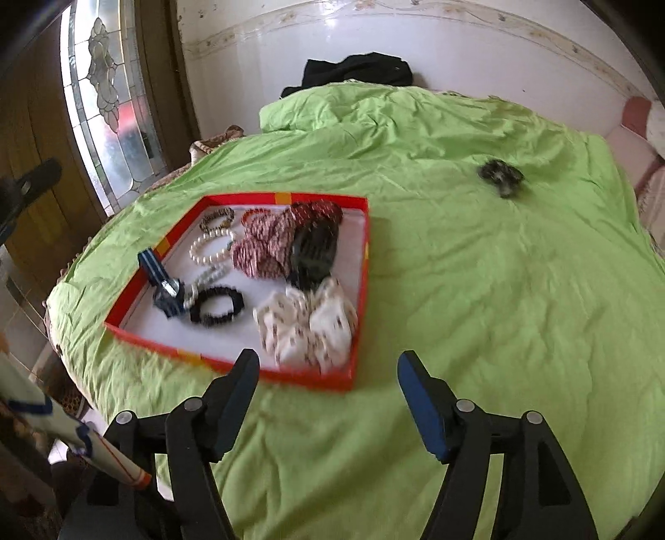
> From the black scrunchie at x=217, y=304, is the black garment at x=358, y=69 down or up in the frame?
up
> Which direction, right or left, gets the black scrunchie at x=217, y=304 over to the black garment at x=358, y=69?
right
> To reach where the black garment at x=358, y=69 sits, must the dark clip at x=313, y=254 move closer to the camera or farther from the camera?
farther
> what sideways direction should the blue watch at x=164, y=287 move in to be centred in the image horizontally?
right
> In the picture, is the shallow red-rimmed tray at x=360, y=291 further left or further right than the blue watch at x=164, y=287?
right
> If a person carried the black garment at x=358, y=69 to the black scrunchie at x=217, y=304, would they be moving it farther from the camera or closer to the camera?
closer
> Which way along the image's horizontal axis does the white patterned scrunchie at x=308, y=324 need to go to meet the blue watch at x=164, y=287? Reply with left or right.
left
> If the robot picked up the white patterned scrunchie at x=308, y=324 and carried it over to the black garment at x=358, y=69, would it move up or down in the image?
up
